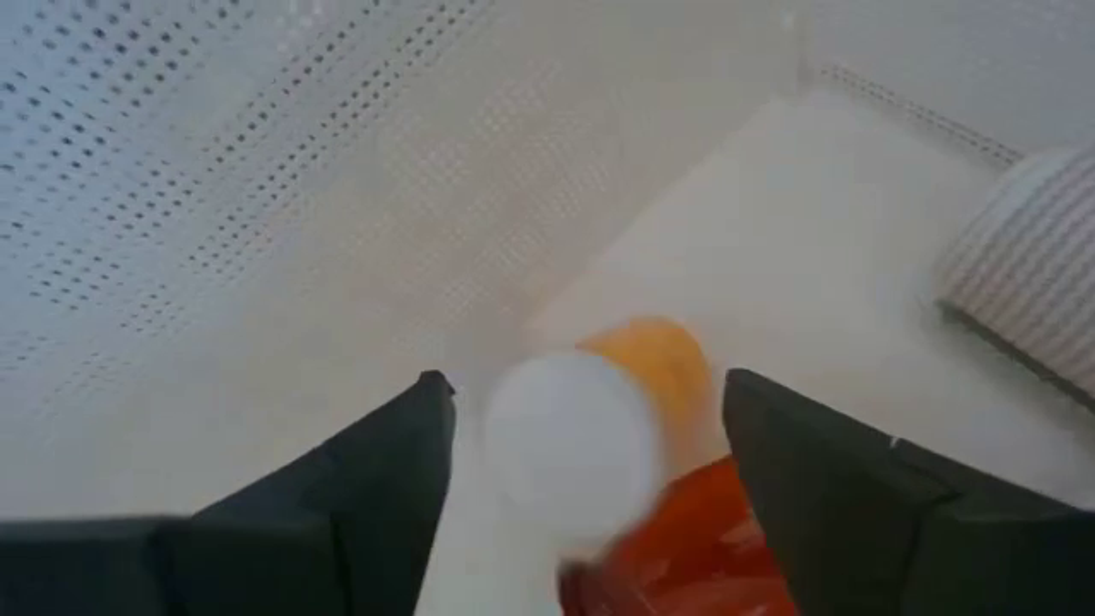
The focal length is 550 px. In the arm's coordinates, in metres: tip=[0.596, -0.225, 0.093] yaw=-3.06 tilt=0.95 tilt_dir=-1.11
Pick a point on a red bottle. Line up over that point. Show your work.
Red bottle: at (676, 514)
Spot straight below the gripper: (692, 473)
Gap right in the image: about -0.006 m
Gap up in the image: about -0.012 m
Image right, in the arm's axes = (cos(yaw), sin(yaw)) = (cos(-3.06), sin(-3.06)) = (-0.997, -0.082)
Image up, in the arm's axes = (-sin(yaw), cos(yaw)) = (0.082, -0.997)
Move = gap right * image right + gap up * image up = -0.006 * (-0.997, -0.082) + (-0.012) * (0.082, -0.997) = (0.005, 0.012) m
New position = tip + move = (0.596, -0.225) + (0.005, 0.012) = (0.601, -0.213) m
Distance to move = sqrt(0.005^2 + 0.012^2) = 0.013 m
Already lined up (within 0.02 m)? 0.013 < 0.02, so yes
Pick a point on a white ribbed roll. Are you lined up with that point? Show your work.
White ribbed roll: at (1023, 257)
Spot straight below the gripper: (692, 473)
Gap right in the image: about 0.089 m
Gap up in the image: about 0.037 m
Image right, in the arm's axes = (cos(yaw), sin(yaw)) = (cos(-3.06), sin(-3.06)) = (-0.997, -0.082)
Image up, in the arm's axes = (-sin(yaw), cos(yaw)) = (0.082, -0.997)
Move = gap right * image right + gap up * image up = 0.089 * (-0.997, -0.082) + 0.037 * (0.082, -0.997) = (-0.086, -0.044) m
New position = tip + move = (0.596, -0.225) + (-0.086, -0.044) = (0.510, -0.269) m
Distance to move = sqrt((-0.086)^2 + (-0.044)^2) = 0.097 m
Lined up (within 0.02 m)? 0.097 >= 0.02, so no
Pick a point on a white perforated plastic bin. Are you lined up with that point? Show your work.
White perforated plastic bin: at (257, 189)
Spot straight below the gripper: (692, 473)
Gap right in the image: about -0.082 m
Gap up in the image: about 0.062 m
Image right, in the arm's axes = (cos(yaw), sin(yaw)) = (cos(-3.06), sin(-3.06)) = (-0.997, -0.082)
Image up, in the arm's axes = (-sin(yaw), cos(yaw)) = (0.082, -0.997)
Move = gap right * image right + gap up * image up = -0.082 * (-0.997, -0.082) + 0.062 * (0.082, -0.997) = (0.087, -0.055) m
New position = tip + move = (0.596, -0.225) + (0.087, -0.055) = (0.683, -0.280) m
Distance to move = sqrt(0.087^2 + (-0.055)^2) = 0.103 m
Lined up (within 0.02 m)? 0.103 >= 0.02, so no
